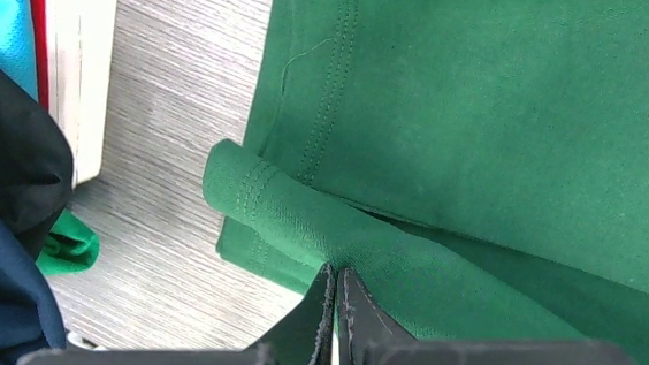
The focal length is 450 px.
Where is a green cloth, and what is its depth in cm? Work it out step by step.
Location: (70, 250)
Edge pixels: (53, 274), (86, 226)
Size in the image = sqrt((86 - 53)^2 + (274 - 226)^2) = 58 px
Actual size: about 2.8 cm
Depth = focal length * actual size / size in the image = 450 * 2.8 / 58 = 21.7 cm
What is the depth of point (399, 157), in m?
0.184
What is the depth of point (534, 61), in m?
0.158
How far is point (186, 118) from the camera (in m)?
0.211
